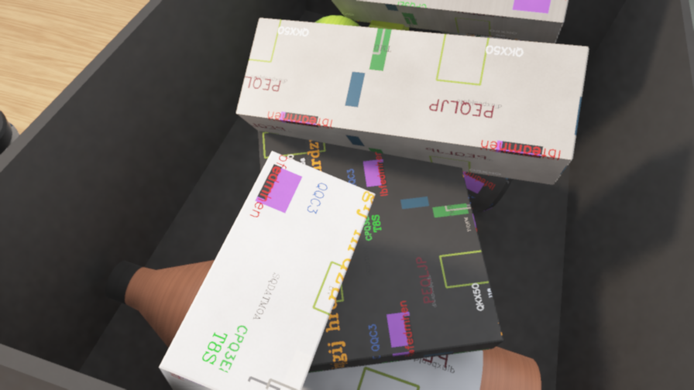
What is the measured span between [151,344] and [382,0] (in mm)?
353

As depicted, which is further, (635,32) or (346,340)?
(635,32)

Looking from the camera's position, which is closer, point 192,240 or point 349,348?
point 349,348

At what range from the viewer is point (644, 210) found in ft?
1.344

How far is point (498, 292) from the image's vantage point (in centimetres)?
52.2

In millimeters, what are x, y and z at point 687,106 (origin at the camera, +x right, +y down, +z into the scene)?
(250, -65, 394)

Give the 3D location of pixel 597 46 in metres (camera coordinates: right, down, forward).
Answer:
(0.313, -0.185, 0.672)

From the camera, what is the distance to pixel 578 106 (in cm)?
30.4

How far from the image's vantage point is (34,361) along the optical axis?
22.9 cm

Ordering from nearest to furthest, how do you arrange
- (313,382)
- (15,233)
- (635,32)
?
1. (15,233)
2. (313,382)
3. (635,32)

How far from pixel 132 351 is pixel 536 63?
382 mm

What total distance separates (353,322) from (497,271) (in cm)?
25.5

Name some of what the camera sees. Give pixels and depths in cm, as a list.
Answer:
- box (419,95): 32.6 cm

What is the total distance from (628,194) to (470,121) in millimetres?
213

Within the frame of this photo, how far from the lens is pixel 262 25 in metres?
0.360

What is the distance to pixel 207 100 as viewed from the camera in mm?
521

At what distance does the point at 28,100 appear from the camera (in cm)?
157.9

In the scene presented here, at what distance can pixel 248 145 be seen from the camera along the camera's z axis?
0.599 meters
